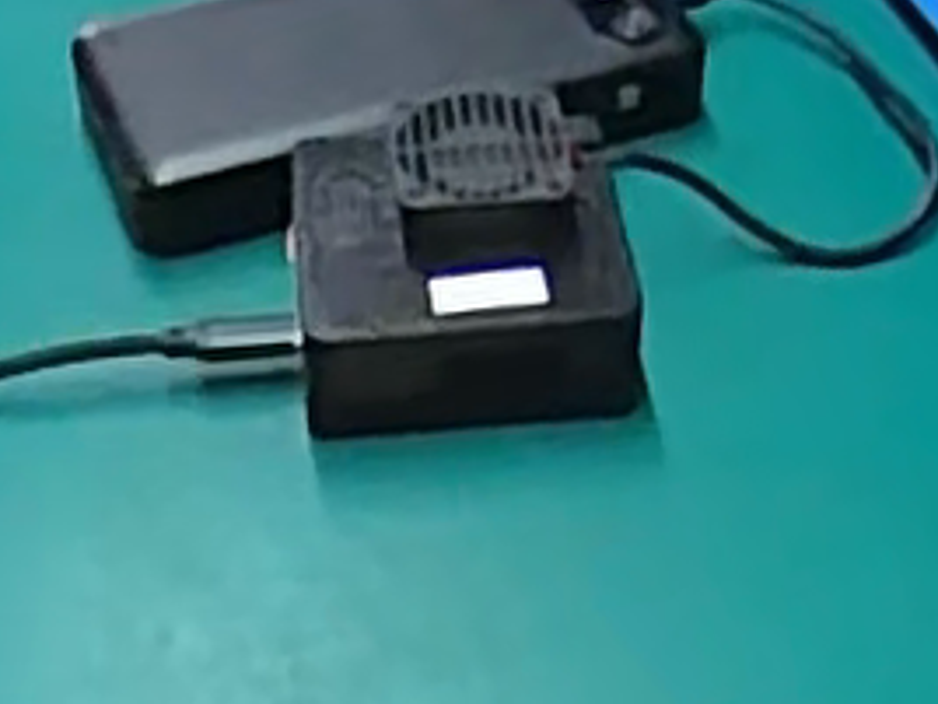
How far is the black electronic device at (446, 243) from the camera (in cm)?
49.8
